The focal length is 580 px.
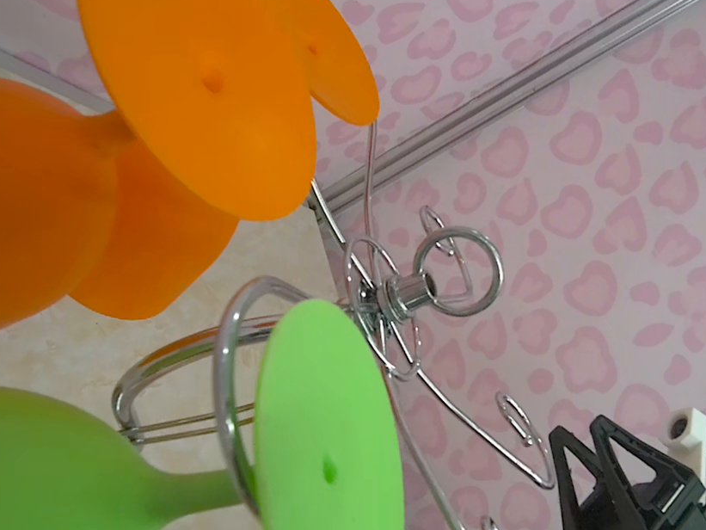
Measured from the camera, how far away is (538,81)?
2.698 ft

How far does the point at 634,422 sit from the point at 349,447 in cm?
69.5

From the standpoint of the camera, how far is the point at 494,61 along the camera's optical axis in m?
0.804

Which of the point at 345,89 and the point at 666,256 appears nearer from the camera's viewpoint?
the point at 345,89

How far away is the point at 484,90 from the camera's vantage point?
855mm

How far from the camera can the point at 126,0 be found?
144 millimetres

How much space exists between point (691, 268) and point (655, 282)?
1.85 inches

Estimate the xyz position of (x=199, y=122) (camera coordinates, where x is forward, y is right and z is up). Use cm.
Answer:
(15.3, -3.6, 3.2)

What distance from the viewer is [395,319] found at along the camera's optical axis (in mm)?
224

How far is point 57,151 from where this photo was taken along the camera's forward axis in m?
0.194

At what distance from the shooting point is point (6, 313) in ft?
0.750

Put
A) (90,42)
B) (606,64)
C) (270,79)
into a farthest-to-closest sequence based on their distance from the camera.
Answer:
(606,64)
(270,79)
(90,42)

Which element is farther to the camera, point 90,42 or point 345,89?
point 345,89

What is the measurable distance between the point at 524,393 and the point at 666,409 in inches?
7.49

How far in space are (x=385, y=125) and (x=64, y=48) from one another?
40.3cm

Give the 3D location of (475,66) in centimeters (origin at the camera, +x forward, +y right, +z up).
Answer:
(80.3, 17.2, 24.9)

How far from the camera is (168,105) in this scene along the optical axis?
0.478 feet

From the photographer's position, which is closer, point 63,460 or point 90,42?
point 90,42

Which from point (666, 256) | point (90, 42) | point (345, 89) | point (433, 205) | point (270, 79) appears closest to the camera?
point (90, 42)

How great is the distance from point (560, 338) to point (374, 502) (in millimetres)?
694

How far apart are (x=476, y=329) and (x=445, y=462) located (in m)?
0.191

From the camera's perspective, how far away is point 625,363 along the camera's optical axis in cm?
72.6

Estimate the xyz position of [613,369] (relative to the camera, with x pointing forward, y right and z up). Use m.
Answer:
(0.733, 0.354, -0.133)
